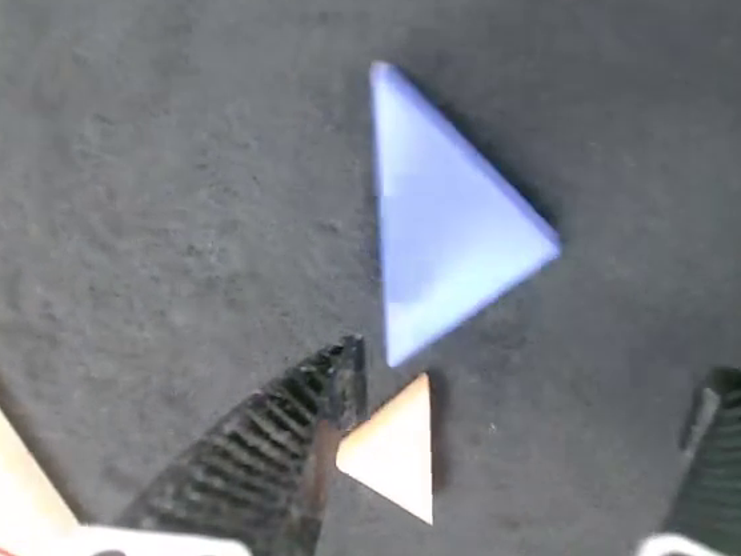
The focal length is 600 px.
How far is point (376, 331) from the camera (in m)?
0.15
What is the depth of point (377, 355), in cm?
15.0
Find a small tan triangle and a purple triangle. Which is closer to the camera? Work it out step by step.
Small tan triangle: at (384, 454), depth ≈ 15.8 cm
Purple triangle: at (461, 238), depth ≈ 12.5 cm
Depths: 12.5 < 15.8
Closer: purple triangle
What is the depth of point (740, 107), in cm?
11.3
